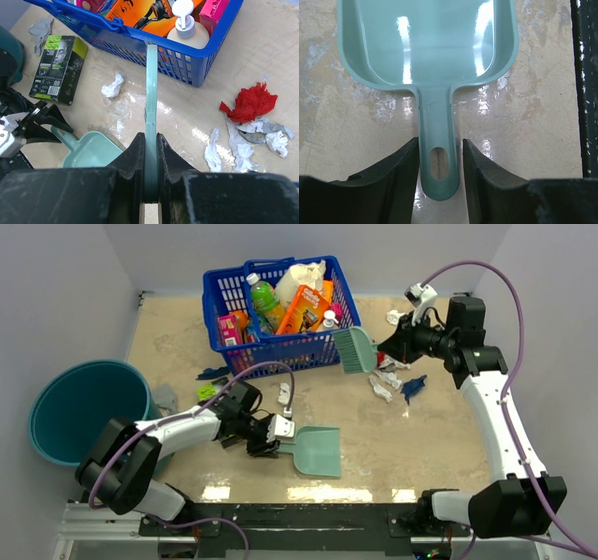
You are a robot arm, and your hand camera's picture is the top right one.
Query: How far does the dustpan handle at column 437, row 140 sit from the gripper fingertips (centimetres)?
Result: The Euclidean distance from the gripper fingertips to the dustpan handle at column 437, row 140 is 1.4cm.
